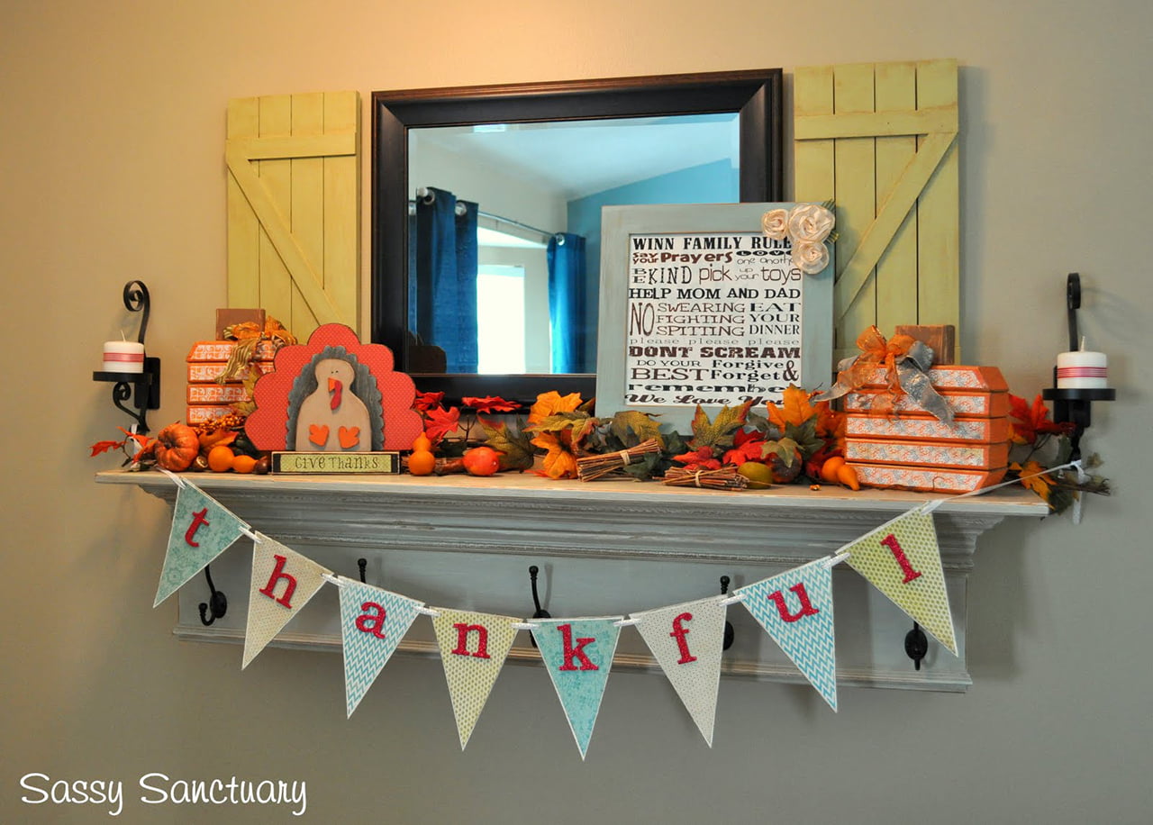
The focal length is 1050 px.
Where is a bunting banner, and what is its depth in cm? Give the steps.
Position in the image: (575, 638)
Edges: (159, 602), (949, 626)
Size in the image = √((949 − 159)² + (626 − 602)²) = 790 px
True size ≈ 101.7 cm
Depth = focal length × true size ÷ size in the image = 1050 × 101.7 ÷ 790 = 135.2 cm
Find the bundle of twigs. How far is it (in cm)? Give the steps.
Position in the image: (706, 478)
Edges: (664, 476), (748, 479)
Size in the image = √((748 − 664)² + (479 − 476)²) = 84 px
True size ≈ 11.1 cm
Depth = focal length × true size ÷ size in the image = 1050 × 11.1 ÷ 84 = 138.8 cm
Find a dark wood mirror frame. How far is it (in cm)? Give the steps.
Position in the image: (544, 107)
Edges: (375, 259), (779, 69)
Size in the image = √((779 − 375)² + (259 − 69)²) = 446 px
True size ≈ 70.2 cm
Depth = focal length × true size ÷ size in the image = 1050 × 70.2 ÷ 446 = 165.3 cm
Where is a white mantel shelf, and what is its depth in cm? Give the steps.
Position in the image: (587, 554)
Edges: (95, 478), (1044, 512)
Size in the image = √((1044 − 95)² + (512 − 478)²) = 950 px
True size ≈ 134.4 cm
Depth = focal length × true size ÷ size in the image = 1050 × 134.4 ÷ 950 = 148.5 cm
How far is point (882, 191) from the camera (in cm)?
155.0
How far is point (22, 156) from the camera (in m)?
1.813
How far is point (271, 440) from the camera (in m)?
1.534
